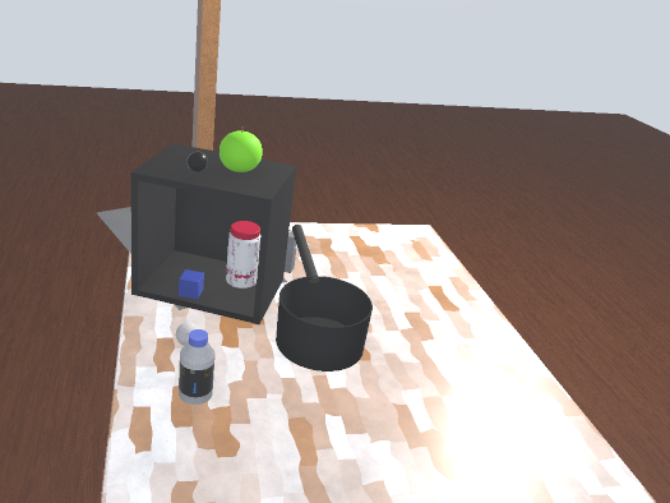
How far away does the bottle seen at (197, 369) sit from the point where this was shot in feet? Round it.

3 ft.

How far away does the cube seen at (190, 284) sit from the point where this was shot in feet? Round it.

4 ft.

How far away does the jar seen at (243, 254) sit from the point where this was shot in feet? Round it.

4 ft.

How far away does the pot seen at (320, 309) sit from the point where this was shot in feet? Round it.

4 ft.

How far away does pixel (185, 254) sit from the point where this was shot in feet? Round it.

5 ft.

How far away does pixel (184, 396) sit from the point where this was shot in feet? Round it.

3 ft.

